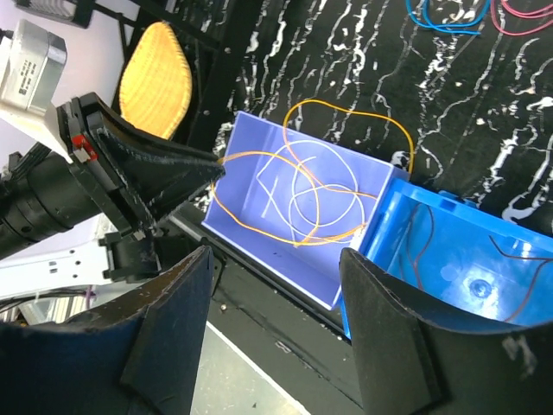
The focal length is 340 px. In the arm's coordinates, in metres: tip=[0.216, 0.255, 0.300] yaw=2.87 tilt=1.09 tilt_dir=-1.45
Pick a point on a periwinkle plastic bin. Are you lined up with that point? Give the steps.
Periwinkle plastic bin: pixel (257, 183)
Where the gripper would land, going straight down: (427, 246)
Error right in the image ≈ -0.239 m
Error up in the image ≈ 0.094 m
Image right, in the arm's axes = (cos(yaw), sin(yaw)) = (cos(2.87), sin(2.87)) = (-0.963, 0.268)
Image up, in the arm's axes = (-sin(yaw), cos(yaw)) = (-0.268, -0.963)
Move = error right * image right + error up * image up = -0.239 * (-0.963, 0.268) + 0.094 * (-0.268, -0.963) = (0.205, -0.155) m
New position = tip + move = (0.216, 0.255) + (0.205, -0.155) = (0.421, 0.100) m
Distance to move = sqrt(0.205^2 + (-0.155)^2) = 0.257 m
Lined up (within 0.02 m)? 0.257 >= 0.02, so no
